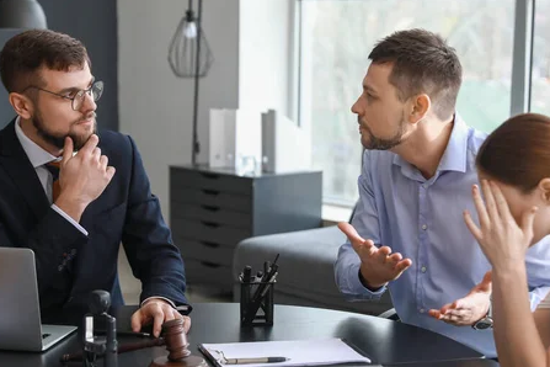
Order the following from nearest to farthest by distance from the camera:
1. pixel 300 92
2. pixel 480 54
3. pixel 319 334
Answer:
pixel 319 334 < pixel 480 54 < pixel 300 92

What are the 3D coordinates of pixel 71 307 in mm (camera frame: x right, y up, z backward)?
(-472, -287, -2384)

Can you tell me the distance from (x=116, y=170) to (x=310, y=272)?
5.69ft

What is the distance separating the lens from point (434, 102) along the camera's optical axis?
258 centimetres

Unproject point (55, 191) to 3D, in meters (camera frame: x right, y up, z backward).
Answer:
(-0.53, -0.02, -2.47)

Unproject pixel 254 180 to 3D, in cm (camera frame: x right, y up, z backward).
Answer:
(-10, 1, -493)

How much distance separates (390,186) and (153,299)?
2.38 feet

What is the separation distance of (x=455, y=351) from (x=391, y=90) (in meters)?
0.76

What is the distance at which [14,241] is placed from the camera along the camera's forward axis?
2419 mm

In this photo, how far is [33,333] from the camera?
1.97 m

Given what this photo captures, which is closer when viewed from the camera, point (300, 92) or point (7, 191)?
point (7, 191)

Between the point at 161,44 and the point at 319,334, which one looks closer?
the point at 319,334

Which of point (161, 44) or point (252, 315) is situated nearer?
point (252, 315)

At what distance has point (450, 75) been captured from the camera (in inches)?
103

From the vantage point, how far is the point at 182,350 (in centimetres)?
190

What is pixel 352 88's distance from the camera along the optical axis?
5529 millimetres

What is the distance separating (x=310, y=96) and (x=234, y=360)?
3.95 meters

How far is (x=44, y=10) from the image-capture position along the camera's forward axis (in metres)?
6.04

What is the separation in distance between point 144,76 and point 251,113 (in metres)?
1.14

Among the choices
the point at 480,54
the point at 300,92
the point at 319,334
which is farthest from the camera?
the point at 300,92

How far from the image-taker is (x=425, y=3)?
17.0ft

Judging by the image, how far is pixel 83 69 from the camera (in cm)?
251

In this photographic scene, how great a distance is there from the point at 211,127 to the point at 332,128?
2.46 feet
